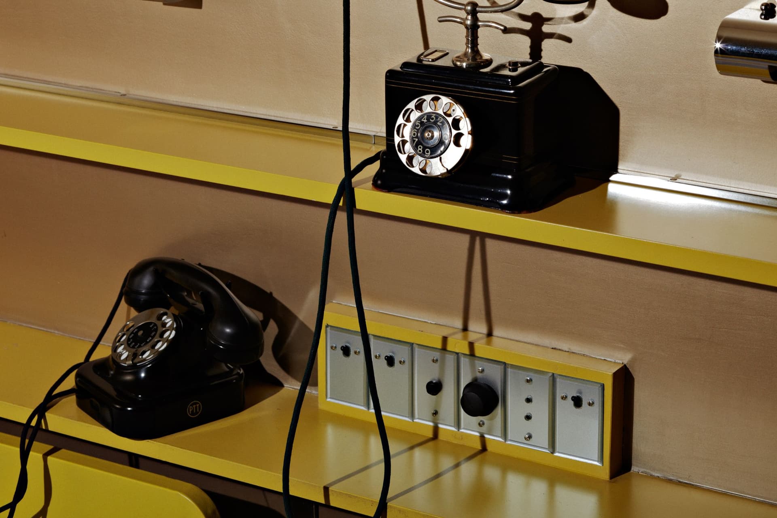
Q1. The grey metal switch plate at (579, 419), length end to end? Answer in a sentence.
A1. The real-world length of the grey metal switch plate at (579, 419) comes to approximately 8 centimetres.

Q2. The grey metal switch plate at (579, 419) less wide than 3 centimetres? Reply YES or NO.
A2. NO.

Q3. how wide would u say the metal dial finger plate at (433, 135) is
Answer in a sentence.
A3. Side to side, the width of the metal dial finger plate at (433, 135) is about 8 centimetres.

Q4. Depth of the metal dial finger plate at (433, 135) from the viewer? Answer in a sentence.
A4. The camera's distance to the metal dial finger plate at (433, 135) comes out to 133 centimetres.

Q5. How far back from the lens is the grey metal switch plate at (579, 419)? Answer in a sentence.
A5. The grey metal switch plate at (579, 419) is at a depth of 139 centimetres.

